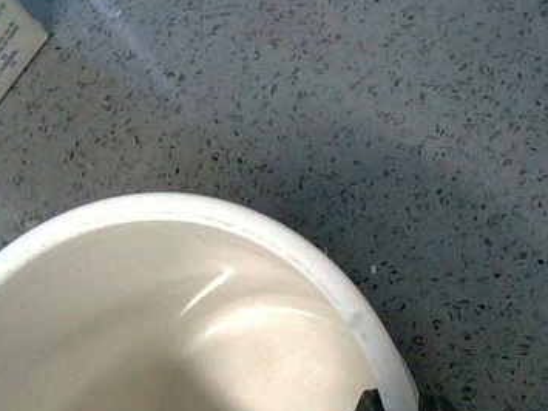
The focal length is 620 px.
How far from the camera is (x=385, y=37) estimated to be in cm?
21.8

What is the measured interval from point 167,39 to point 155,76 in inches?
0.62

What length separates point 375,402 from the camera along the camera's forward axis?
0.291 feet

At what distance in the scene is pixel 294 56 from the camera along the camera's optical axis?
0.225m

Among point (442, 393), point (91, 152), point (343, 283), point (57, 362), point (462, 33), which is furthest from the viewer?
point (91, 152)

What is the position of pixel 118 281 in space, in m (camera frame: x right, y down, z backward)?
(-0.032, 0.016, -0.130)

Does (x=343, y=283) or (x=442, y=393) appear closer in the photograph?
(x=343, y=283)

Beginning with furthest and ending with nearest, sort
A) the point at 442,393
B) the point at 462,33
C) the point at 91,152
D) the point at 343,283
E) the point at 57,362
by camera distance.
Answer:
the point at 91,152 > the point at 462,33 > the point at 442,393 > the point at 57,362 > the point at 343,283

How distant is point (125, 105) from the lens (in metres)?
0.237

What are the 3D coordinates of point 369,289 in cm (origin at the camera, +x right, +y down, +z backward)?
(3.0, 2.6, -18.8)

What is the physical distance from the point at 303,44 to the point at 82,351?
0.135m

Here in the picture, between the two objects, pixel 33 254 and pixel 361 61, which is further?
pixel 361 61

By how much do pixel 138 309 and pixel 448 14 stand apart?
146 mm

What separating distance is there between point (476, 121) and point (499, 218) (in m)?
0.034

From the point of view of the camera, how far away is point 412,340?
0.179 m

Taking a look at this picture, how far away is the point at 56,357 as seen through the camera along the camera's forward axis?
13.4cm

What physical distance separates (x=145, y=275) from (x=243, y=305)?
3.6 cm

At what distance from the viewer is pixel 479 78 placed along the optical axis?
0.203 meters

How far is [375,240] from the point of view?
194 millimetres

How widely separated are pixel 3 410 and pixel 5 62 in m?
0.158

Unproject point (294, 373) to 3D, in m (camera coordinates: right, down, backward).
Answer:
(0.005, 0.045, -0.161)

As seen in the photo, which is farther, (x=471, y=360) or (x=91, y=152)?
(x=91, y=152)

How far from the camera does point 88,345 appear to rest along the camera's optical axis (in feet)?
0.466
